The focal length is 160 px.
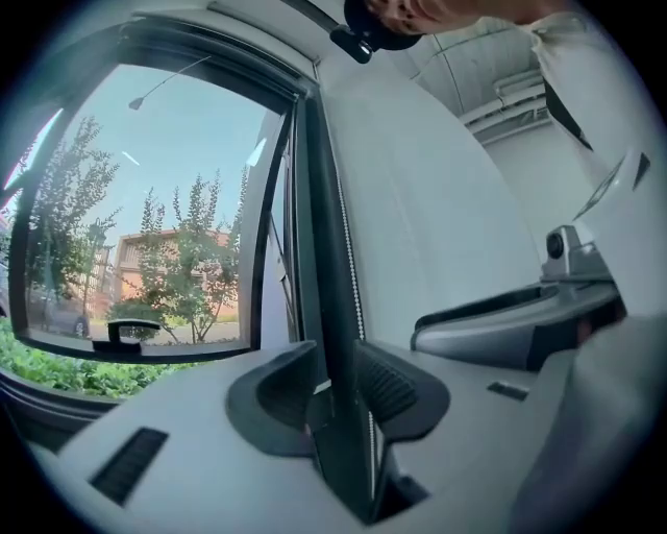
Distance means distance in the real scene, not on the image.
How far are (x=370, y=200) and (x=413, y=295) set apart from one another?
0.529 ft

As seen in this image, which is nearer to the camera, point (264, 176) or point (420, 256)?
point (420, 256)

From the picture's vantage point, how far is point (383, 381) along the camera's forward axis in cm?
7.3

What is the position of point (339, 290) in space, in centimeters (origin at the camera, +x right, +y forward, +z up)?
(0.8, 22.5, -3.7)

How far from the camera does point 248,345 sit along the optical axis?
13.14 inches

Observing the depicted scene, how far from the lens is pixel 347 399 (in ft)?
0.616

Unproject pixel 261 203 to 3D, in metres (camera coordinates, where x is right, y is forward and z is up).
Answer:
(-0.184, 0.364, 0.155)

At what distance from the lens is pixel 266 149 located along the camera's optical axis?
15.14 inches

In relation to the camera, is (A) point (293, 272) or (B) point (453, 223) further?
(A) point (293, 272)

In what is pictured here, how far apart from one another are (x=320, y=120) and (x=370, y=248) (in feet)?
1.246

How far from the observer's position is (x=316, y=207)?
0.278 m

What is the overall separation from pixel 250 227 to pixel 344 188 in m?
0.251

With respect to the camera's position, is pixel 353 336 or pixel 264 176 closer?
pixel 353 336

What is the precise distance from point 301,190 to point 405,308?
0.824 ft

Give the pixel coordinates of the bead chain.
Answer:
(354, 284)

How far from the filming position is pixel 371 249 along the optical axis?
23.5 cm

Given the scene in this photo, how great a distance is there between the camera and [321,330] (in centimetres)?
21.1

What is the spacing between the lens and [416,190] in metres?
0.189
